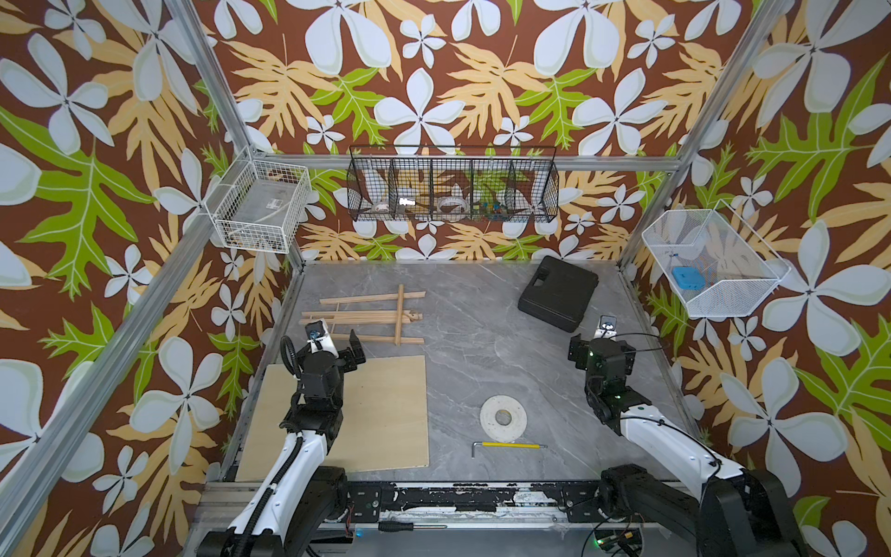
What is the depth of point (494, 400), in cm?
90.5
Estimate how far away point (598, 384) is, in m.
0.69
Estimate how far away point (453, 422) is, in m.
0.88
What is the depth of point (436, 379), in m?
0.95
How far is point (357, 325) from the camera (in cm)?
106.3
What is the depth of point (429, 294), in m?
1.14
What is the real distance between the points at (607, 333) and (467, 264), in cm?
62.3
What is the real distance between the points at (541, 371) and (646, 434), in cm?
41.8
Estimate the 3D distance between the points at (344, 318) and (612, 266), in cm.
96.1
